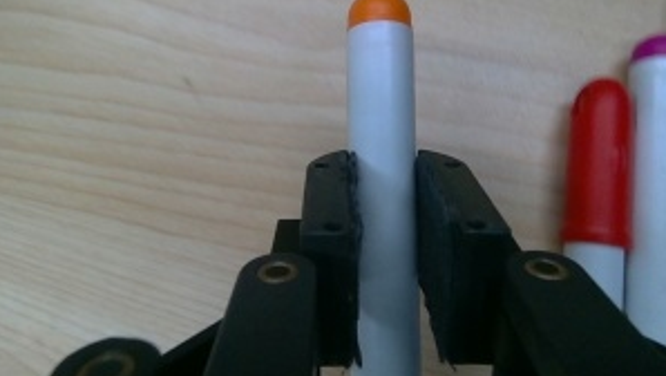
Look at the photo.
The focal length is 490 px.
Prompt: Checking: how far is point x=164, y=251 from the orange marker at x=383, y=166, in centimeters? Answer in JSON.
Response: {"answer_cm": 8.3}

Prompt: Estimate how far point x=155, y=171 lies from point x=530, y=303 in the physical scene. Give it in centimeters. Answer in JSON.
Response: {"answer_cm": 12.2}

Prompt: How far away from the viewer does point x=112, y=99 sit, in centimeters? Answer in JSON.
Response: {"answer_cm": 15.7}

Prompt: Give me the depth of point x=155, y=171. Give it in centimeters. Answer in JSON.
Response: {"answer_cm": 15.2}

